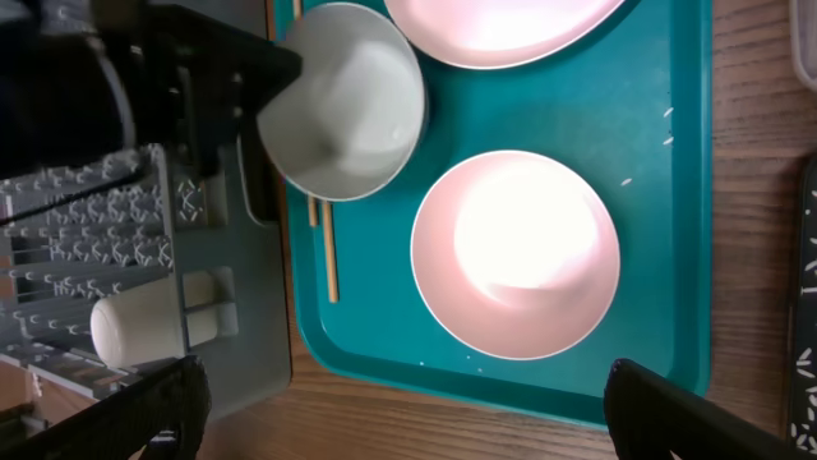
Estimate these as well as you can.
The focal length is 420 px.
> Do you need to move left to be aligned with the white bowl at column 341, row 122? Yes or no?
Yes.
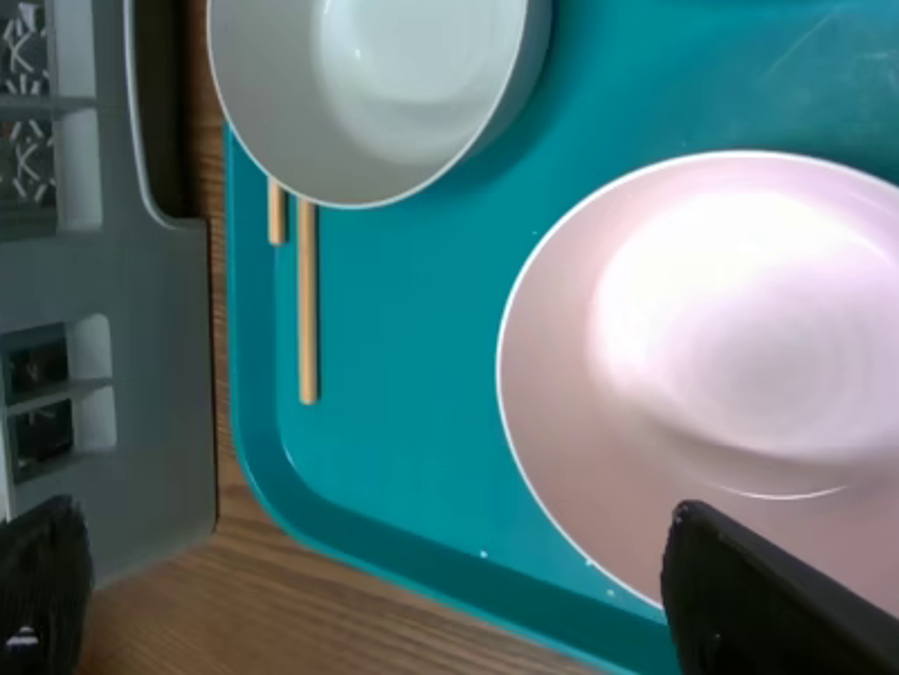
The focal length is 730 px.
> Do you need to move left to be aligned with the white bowl at column 776, row 363? Yes or no?
No.
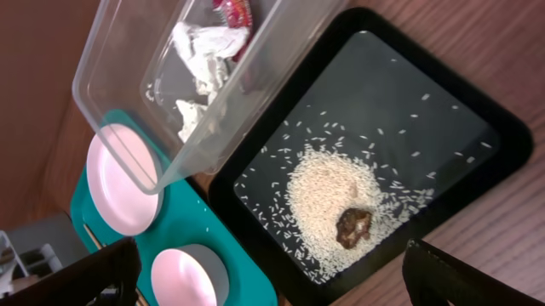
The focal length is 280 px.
> Do you need to move left to be aligned with the black tray at column 356, row 20? Yes or no?
No.
